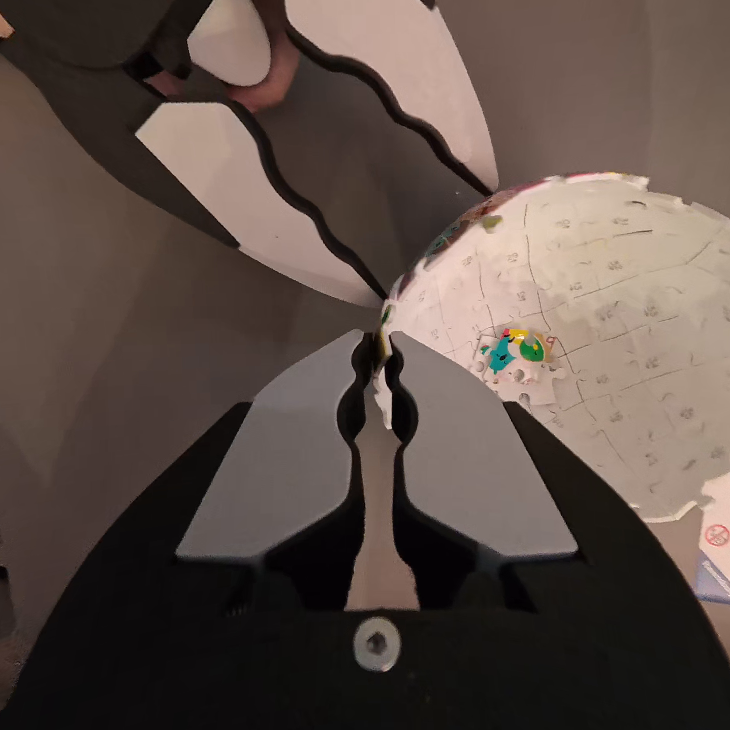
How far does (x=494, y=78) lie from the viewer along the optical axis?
7.81 inches

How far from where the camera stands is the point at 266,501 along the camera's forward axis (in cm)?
7.4

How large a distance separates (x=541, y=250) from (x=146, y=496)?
0.149 m

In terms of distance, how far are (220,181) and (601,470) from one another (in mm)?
172

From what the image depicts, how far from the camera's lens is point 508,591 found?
6.1 cm

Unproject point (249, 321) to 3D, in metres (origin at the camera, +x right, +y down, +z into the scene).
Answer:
(-0.063, -0.025, 0.229)

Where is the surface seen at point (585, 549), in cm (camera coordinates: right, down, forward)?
(3.5, 2.9, 6.4)

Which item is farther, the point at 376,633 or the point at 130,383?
the point at 130,383

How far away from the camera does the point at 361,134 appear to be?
21.0 cm

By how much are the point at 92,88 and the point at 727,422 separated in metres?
0.209

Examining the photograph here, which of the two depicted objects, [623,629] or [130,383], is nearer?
[623,629]

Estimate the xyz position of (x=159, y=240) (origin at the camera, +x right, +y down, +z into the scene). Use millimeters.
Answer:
(-112, -69, 230)

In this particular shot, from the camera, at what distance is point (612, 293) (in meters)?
0.154

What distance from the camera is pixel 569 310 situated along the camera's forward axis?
0.173 meters

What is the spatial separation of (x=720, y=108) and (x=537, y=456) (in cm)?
22.4

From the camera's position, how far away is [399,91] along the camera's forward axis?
0.119 m

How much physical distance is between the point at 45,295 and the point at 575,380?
11.27 inches

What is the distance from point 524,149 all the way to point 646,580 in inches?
8.01

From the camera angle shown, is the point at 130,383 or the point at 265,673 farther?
the point at 130,383

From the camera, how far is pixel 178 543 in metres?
0.068

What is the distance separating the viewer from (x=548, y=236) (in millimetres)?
147
